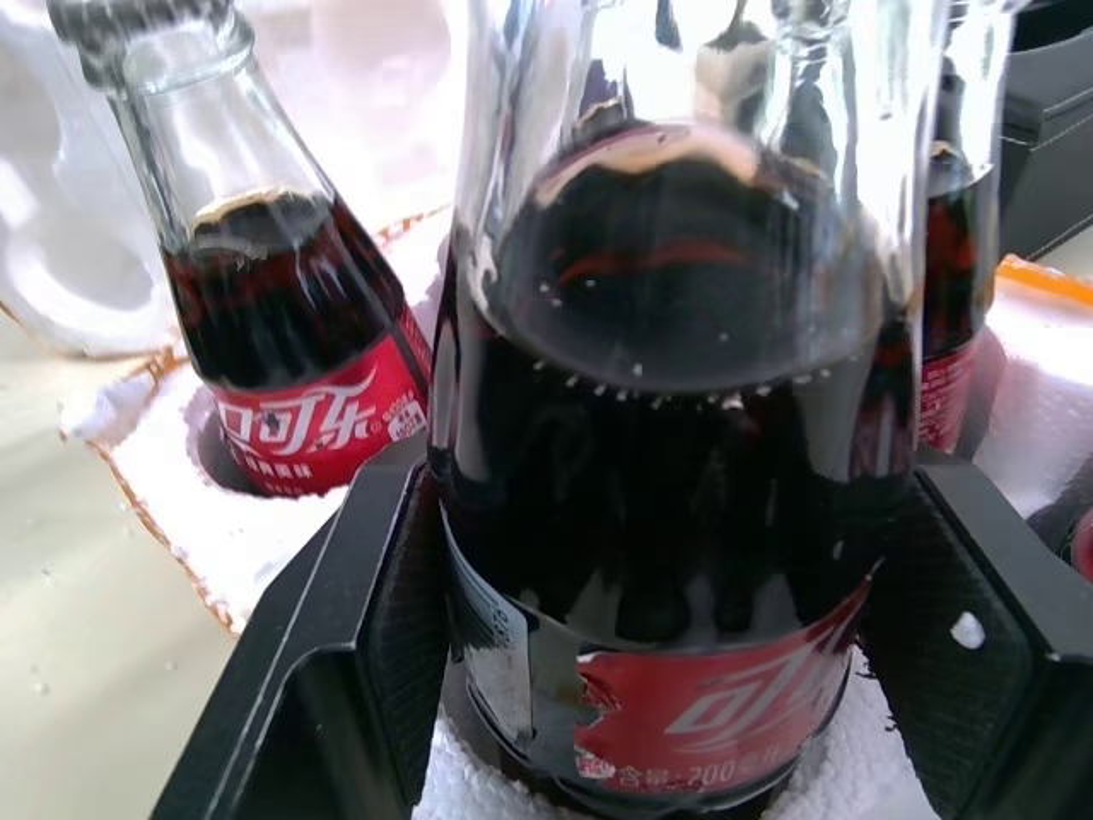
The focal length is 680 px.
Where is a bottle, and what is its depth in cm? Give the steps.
Location: (309, 351)
Endpoints: (164, 257), (330, 184)
Size in the image = √((330 − 164)² + (257 − 184)²) = 181 px
Actual size ≈ 3.6 cm
Depth = focal length × actual size ÷ size in the image = 680 × 3.6 ÷ 181 = 13.5 cm
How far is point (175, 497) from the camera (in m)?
0.137
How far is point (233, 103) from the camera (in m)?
0.120
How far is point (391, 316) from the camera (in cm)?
15.3
